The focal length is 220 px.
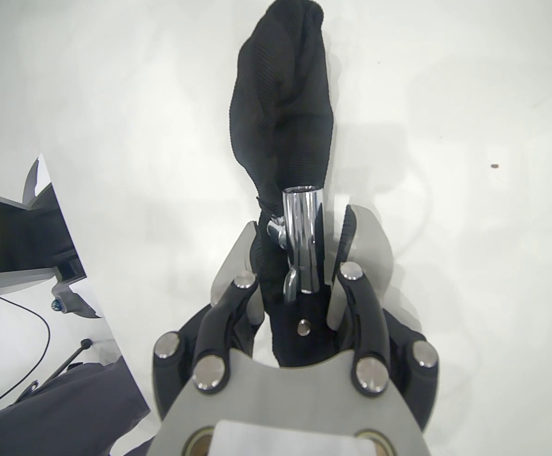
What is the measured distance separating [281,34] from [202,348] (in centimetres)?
12.9

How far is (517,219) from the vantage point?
4.06 inches

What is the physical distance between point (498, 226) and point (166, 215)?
0.210 m

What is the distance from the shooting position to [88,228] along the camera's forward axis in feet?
0.651

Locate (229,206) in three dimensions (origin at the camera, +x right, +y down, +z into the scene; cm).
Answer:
(-3.0, -1.5, 15.2)

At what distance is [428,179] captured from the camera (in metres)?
0.114

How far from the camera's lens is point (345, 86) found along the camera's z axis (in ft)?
0.390

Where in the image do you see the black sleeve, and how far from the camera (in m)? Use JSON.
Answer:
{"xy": [281, 105], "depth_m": 0.105}

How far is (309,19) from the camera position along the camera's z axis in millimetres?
97

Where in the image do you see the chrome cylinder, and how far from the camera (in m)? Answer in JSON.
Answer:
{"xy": [302, 229], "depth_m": 0.105}

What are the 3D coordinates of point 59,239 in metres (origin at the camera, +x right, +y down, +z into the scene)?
(-0.630, 0.034, 0.627)

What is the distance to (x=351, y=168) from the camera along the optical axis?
4.94 inches

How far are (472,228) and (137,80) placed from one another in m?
0.242

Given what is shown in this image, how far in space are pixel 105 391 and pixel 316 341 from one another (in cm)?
66.9

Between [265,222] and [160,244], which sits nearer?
[265,222]

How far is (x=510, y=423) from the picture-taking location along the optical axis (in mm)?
117

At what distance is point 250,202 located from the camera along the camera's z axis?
147 millimetres

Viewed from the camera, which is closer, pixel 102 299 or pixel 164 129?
pixel 164 129

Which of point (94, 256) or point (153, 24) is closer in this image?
point (153, 24)
